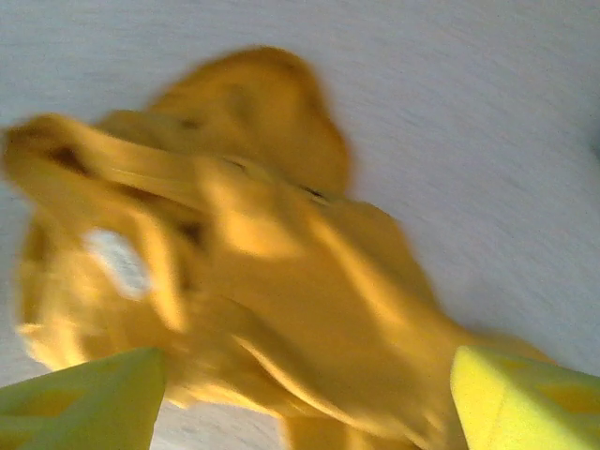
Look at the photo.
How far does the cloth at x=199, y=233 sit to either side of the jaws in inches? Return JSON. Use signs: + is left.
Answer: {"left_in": 2.6}
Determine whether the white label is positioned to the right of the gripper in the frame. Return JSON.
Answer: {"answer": false}
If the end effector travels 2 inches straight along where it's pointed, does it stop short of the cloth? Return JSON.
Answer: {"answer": true}
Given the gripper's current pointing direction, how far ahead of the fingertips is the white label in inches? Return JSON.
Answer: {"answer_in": 4.6}
